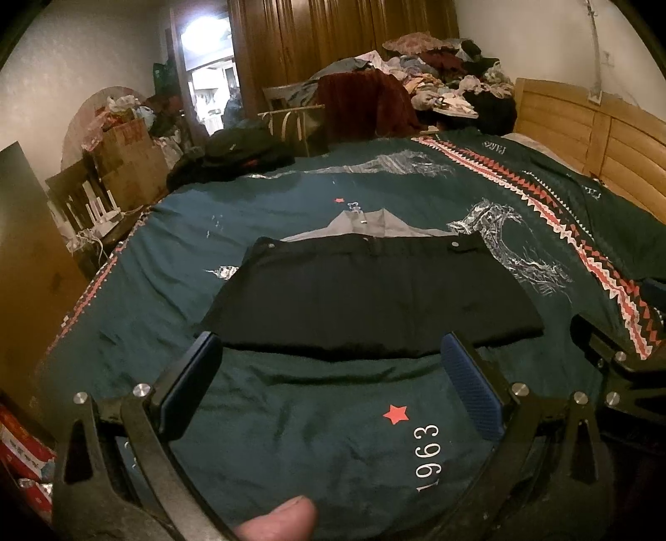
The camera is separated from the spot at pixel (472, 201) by 627 mm.
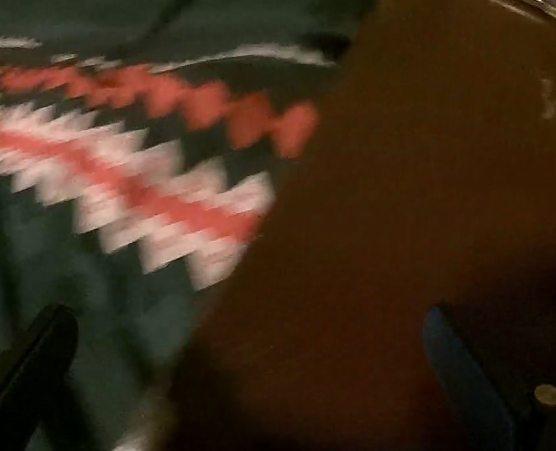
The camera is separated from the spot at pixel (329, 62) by 263 mm.
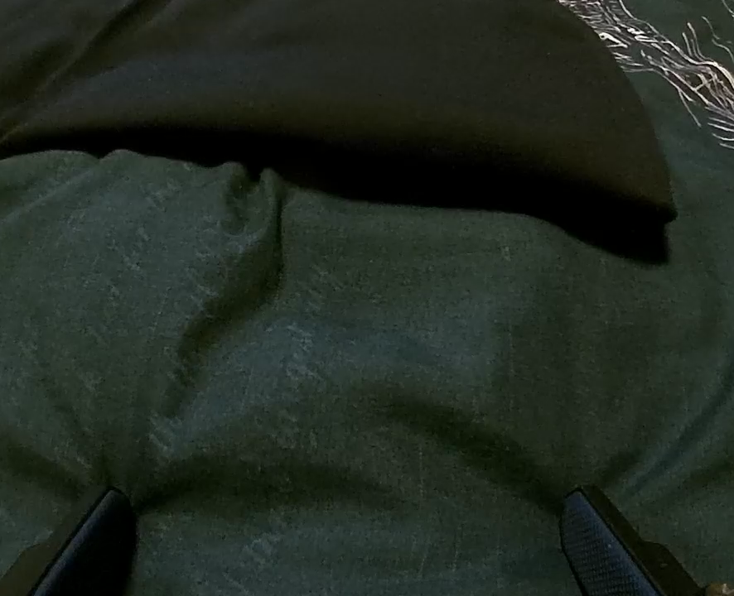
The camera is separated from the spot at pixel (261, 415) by 104 mm.
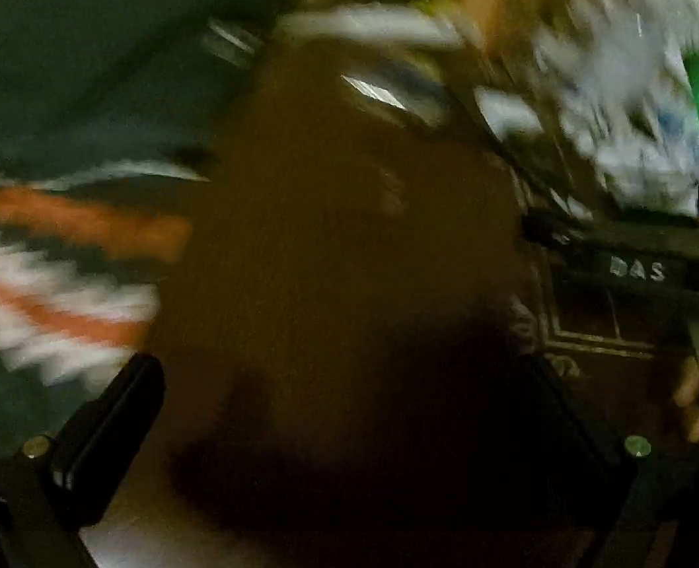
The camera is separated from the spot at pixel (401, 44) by 349 mm.
